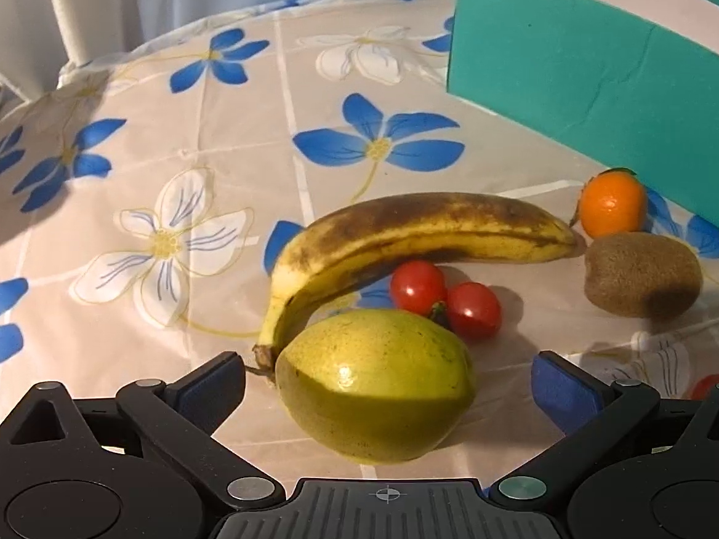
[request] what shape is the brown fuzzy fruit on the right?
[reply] a rounded oval
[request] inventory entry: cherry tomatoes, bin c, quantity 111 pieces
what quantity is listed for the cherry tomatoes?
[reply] 111 pieces
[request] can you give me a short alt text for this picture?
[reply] a robot gripper hovers over assorted fruit on a floral tablecloth in the sunlight.
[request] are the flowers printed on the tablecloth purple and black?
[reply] no, the printed flowers are blue and white.
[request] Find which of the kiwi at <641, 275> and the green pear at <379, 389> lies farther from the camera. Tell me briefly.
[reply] The kiwi is further.
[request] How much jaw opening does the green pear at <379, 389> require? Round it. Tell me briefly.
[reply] I'd say 6 centimetres.
